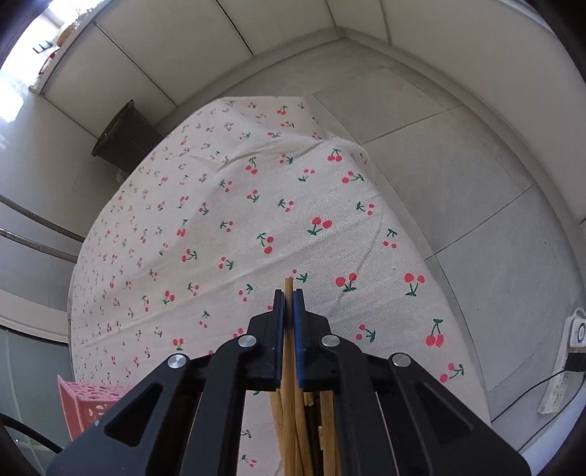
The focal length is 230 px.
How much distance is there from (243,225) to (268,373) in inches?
5.07

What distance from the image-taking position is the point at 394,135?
44.8 cm

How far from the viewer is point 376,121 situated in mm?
480

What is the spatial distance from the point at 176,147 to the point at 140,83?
2.520 feet

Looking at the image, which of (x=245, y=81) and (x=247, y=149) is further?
(x=245, y=81)

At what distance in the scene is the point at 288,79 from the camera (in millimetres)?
689

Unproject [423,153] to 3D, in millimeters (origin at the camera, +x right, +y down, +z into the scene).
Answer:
(298, -195, 407)

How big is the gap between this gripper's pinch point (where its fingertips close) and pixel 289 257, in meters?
0.04

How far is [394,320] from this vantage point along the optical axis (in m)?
0.12

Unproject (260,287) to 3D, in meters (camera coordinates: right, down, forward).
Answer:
(-0.020, 0.031, 0.155)

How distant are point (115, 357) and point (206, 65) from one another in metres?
1.00

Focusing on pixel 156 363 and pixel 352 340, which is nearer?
pixel 352 340

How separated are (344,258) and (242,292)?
0.250 feet

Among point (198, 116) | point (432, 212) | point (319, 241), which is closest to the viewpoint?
point (319, 241)

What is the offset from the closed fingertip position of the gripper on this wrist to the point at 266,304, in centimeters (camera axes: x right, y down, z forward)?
(-1.7, 0.6, 2.0)

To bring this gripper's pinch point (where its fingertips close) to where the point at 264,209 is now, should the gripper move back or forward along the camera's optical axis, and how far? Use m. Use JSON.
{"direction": "forward", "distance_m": 0.047}

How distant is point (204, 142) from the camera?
0.780 ft

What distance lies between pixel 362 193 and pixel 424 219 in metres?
0.29

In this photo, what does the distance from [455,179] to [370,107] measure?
301mm

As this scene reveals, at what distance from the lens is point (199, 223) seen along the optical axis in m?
0.19

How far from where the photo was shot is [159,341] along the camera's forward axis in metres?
0.17

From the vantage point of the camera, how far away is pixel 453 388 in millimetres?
84

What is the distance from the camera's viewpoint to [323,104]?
22.38 inches

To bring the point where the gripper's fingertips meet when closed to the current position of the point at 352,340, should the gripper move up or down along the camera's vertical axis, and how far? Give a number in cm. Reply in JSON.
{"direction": "down", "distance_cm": 2.2}

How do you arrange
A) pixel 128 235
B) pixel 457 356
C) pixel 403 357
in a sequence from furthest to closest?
1. pixel 128 235
2. pixel 457 356
3. pixel 403 357

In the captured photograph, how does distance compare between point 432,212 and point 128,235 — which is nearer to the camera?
point 128,235

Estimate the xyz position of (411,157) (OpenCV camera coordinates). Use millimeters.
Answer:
(266, -185, 416)
